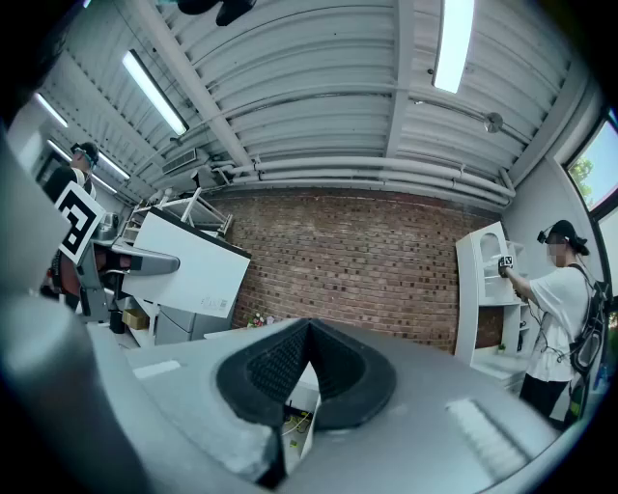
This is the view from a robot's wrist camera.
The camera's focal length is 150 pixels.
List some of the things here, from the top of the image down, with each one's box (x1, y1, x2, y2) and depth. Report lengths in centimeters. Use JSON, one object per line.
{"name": "white pipe", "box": [224, 156, 515, 198], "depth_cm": 138.9}
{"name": "white shelf rack", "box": [122, 188, 233, 243], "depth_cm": 160.1}
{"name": "white board", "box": [122, 207, 250, 317], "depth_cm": 22.7}

